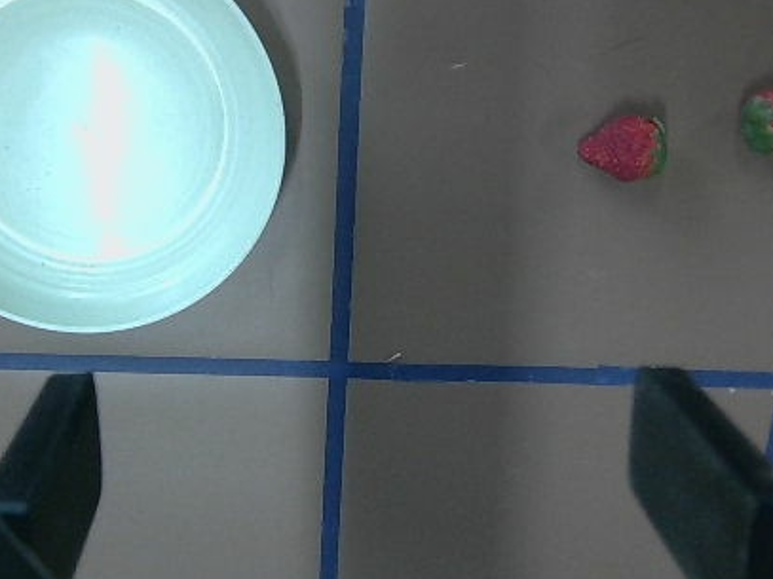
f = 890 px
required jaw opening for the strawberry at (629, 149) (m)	0.039
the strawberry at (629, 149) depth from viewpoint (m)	0.409
